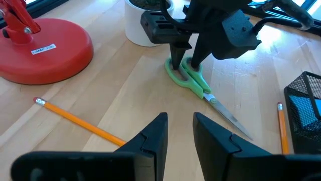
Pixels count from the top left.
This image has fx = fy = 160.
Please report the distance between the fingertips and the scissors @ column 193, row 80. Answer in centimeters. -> 19.4 centimetres
